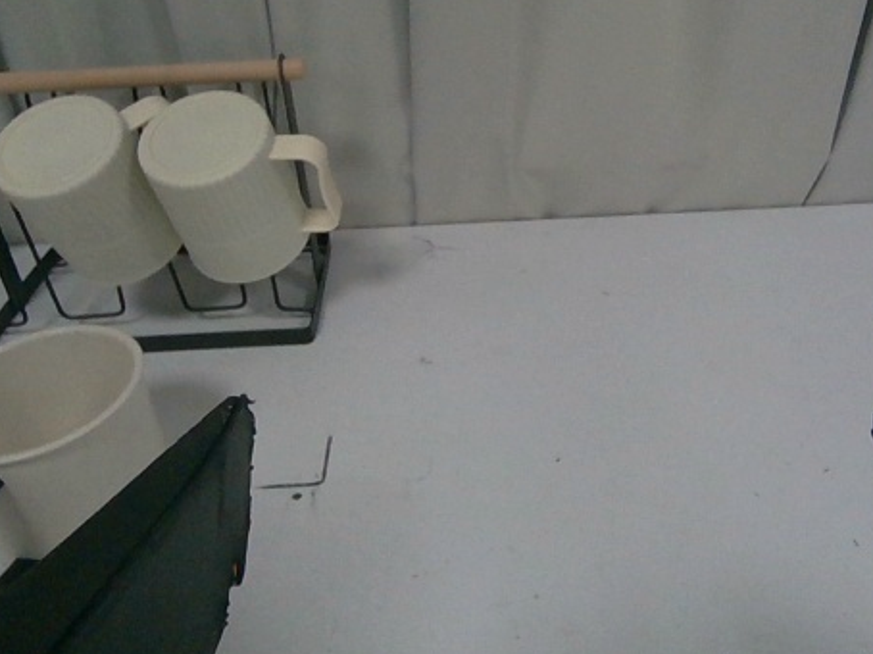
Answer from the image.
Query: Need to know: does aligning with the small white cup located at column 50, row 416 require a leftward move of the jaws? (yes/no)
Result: Yes
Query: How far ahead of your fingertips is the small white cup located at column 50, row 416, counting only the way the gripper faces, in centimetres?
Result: Approximately 21.9 cm
